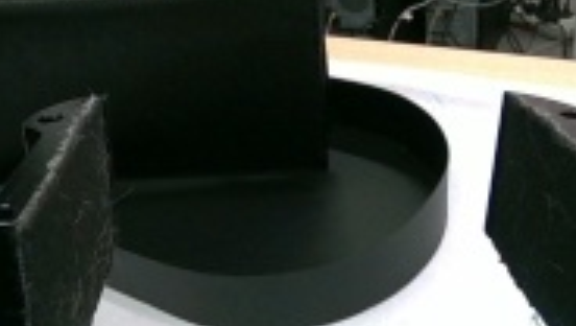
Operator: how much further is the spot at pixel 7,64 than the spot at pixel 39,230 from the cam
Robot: Roughly 224 millimeters.
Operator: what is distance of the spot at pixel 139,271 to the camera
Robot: Roughly 267 millimeters.
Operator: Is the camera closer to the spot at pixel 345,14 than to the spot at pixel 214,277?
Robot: No.
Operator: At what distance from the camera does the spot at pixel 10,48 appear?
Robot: Roughly 299 millimeters.
